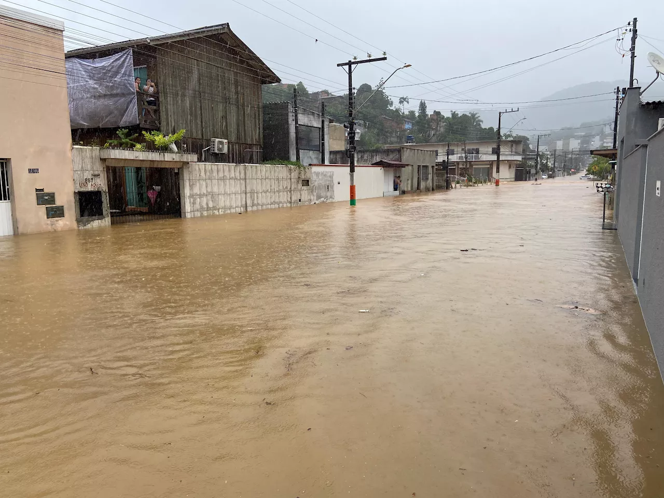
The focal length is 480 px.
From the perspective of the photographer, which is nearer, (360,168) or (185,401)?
(185,401)

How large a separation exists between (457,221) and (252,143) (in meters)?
16.2

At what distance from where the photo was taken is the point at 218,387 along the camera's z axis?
14.5ft

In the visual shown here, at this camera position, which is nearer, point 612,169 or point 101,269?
point 101,269

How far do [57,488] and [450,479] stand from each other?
2.51 metres

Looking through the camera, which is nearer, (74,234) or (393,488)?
(393,488)

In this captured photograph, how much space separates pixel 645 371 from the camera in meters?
4.68

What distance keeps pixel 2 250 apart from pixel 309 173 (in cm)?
2103

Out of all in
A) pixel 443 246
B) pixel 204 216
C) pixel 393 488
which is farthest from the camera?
pixel 204 216

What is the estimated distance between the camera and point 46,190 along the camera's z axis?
16672 mm

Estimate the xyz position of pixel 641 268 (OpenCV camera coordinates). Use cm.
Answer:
(434, 27, 671)

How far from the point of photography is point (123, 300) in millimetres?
7570

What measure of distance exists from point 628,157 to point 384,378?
10349 mm

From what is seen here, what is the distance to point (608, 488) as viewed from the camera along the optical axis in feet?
9.81

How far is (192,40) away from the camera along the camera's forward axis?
2580 centimetres

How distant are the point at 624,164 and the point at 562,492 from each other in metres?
13.2

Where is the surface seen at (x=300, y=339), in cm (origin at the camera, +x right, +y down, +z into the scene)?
(-37, 107, 564)

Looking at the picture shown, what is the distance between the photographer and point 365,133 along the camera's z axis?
77.9m

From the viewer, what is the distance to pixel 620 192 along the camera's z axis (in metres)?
15.4

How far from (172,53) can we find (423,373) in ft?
81.1

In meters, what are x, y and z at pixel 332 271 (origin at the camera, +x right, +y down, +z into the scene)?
(0.02, 0.45, 9.52)

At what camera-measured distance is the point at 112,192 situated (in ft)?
79.9

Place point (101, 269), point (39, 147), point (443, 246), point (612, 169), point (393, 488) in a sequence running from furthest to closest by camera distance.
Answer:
point (612, 169) → point (39, 147) → point (443, 246) → point (101, 269) → point (393, 488)
